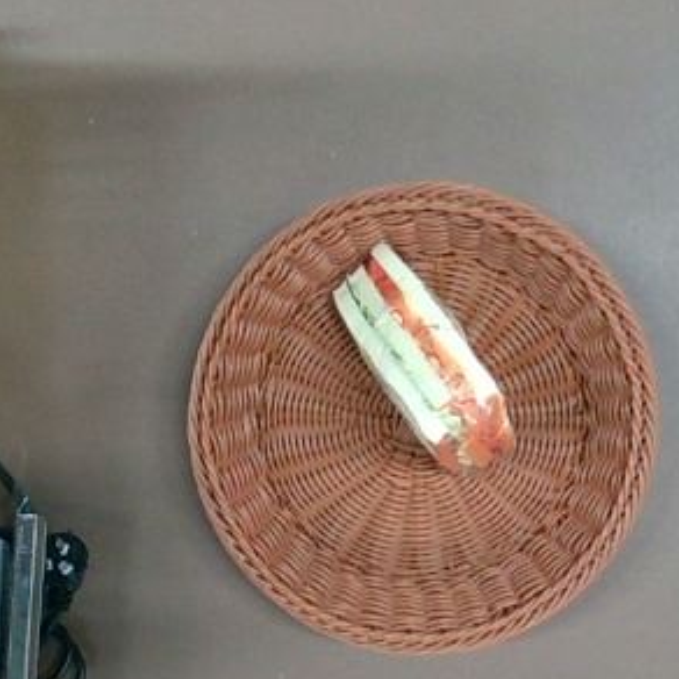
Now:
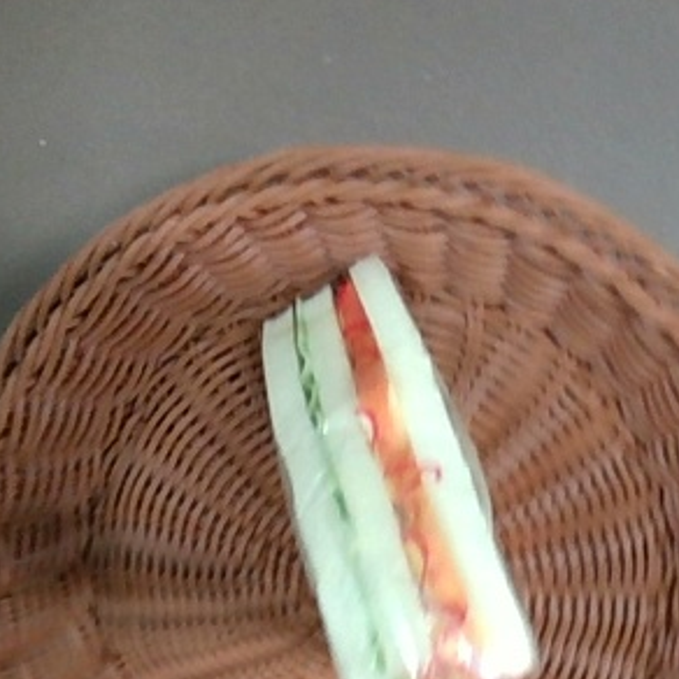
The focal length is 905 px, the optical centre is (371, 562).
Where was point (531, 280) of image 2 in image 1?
[461, 234]
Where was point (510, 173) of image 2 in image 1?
[438, 184]
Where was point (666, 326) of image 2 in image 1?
[529, 236]
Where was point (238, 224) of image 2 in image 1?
[313, 242]
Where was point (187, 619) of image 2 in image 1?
[323, 468]
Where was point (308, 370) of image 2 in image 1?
[362, 304]
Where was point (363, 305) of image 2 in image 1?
[382, 266]
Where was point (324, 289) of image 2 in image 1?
[359, 266]
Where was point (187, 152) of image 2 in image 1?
[271, 218]
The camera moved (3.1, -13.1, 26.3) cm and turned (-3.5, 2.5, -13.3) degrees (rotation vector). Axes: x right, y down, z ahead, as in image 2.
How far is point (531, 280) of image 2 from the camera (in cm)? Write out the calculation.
Same point in image 1: (461, 234)
Lens distortion: small
Without the rotation = (461, 234) rotated by (3.5, -2.5, 13.3) degrees = (504, 198)
Disparity in y = 198 - 280 = -82 px
Pixels from centre = 198 - 562 = -364 px
Depth = (focal length * move down - pixels from centre * move ahead) / disparity = (905 * (-13.1) - (-364) * 26.3) / (-82) = (-11855.5 - (-9573.2)) / (-82) = -2282.3 / (-82) = 27.8 cm
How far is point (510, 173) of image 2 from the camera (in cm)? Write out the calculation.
Same point in image 1: (438, 184)
Lens distortion: small
Without the rotation = (438, 184) rotated by (3.5, -2.5, 13.3) degrees = (494, 141)
Disparity in y = 141 - 173 = -32 px
Pixels from centre = 141 - 562 = -421 px
Depth = (focal length * move down - pixels from centre * move ahead) / disparity = (905 * (-13.1) - (-421) * 26.3) / (-32) = (-11855.5 - (-11072.3)) / (-32) = -783.2 / (-32) = 24.5 cm
